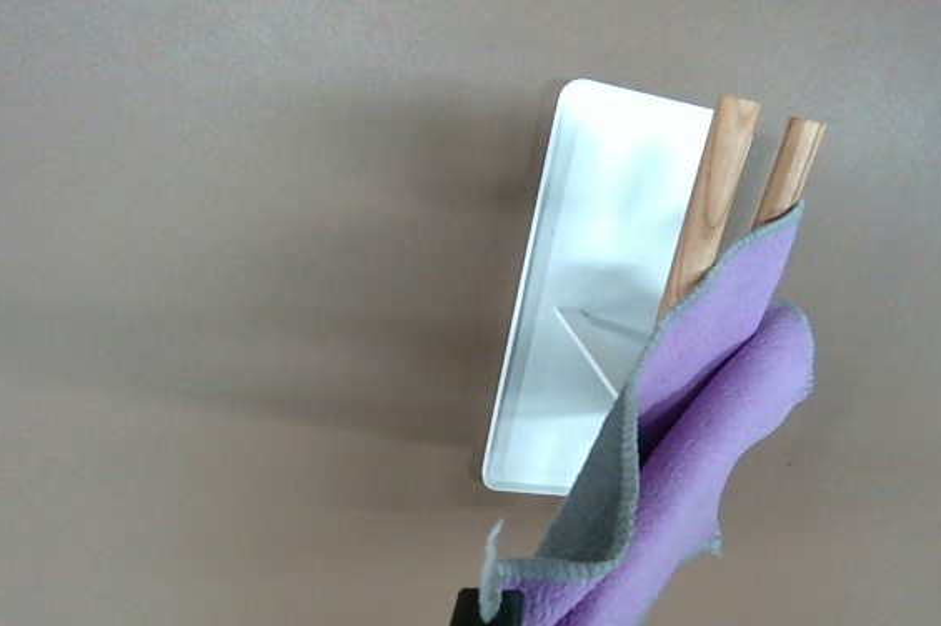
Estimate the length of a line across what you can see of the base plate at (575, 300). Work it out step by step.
True span ≈ 24.2 cm
Edges: (544, 493), (638, 92)
Apparent span = √((638 − 544)² + (493 − 92)²) = 412 px
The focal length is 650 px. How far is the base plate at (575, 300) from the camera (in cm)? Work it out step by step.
Depth = focal length × true span / apparent span = 650 × 24.2 / 412 = 38.2 cm
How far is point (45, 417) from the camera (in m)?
0.351
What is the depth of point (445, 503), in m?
0.421
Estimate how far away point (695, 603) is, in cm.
50.0
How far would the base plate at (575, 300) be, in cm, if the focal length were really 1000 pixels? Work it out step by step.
Depth = focal length × true span / apparent span = 1000 × 24.2 / 412 = 58.7 cm
